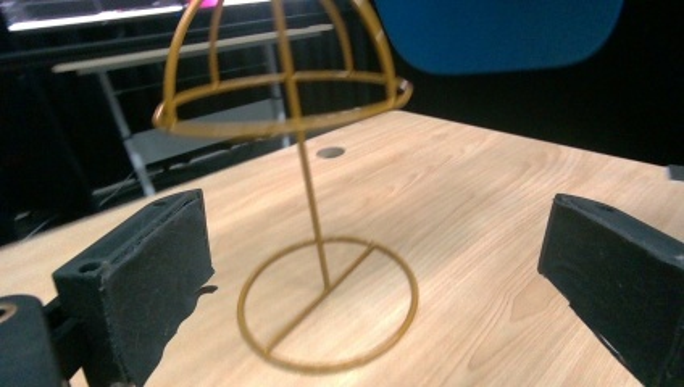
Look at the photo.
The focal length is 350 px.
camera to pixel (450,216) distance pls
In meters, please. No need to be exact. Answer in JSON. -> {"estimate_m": 0.40}
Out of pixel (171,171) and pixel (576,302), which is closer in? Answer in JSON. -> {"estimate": "pixel (576,302)"}
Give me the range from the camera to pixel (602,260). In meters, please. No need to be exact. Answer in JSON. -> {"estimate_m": 0.07}
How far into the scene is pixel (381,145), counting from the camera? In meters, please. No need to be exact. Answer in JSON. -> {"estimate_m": 0.61}
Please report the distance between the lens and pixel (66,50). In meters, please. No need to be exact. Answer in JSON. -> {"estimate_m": 0.89}
